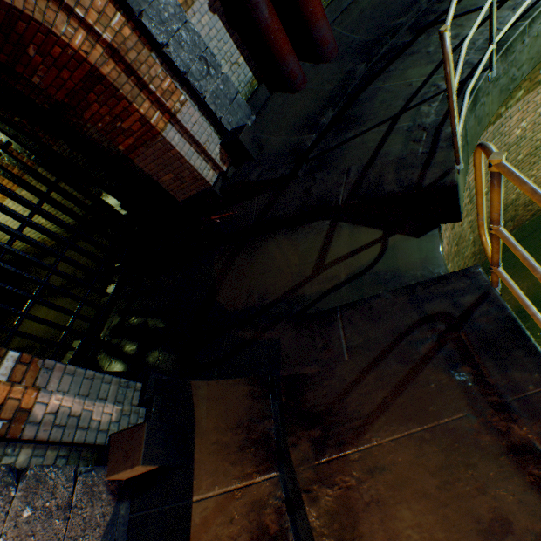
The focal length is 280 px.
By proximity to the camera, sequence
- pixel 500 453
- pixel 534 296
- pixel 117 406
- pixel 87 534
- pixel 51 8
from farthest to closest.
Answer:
pixel 534 296, pixel 51 8, pixel 117 406, pixel 87 534, pixel 500 453

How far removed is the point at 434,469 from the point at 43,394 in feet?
9.61

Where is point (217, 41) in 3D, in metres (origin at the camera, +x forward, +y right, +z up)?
(4.51, -0.85, 3.69)

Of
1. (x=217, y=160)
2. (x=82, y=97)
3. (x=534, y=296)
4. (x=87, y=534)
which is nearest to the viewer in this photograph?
(x=87, y=534)

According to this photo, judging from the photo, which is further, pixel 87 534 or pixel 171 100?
pixel 171 100

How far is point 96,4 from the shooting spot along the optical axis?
3.24 meters

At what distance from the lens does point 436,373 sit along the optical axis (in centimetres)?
202

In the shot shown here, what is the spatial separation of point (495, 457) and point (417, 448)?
1.37ft

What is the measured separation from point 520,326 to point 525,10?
4.04 meters

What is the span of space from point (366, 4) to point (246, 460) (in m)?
7.45

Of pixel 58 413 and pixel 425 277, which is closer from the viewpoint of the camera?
pixel 58 413

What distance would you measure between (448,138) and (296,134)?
7.68 ft

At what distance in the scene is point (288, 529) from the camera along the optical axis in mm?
1944

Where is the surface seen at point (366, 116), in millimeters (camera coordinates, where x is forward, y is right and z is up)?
(4054, 1387, 2233)

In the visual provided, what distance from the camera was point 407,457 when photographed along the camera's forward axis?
187cm

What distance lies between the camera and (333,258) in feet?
11.0

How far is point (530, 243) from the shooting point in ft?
24.5

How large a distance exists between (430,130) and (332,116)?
5.95 ft

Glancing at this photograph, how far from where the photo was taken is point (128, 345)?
4605 mm

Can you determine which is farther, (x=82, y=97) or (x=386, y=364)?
(x=82, y=97)

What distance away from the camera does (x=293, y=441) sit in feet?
7.64

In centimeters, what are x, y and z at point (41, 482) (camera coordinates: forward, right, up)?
(196, -161, -149)

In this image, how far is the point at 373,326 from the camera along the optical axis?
249 centimetres
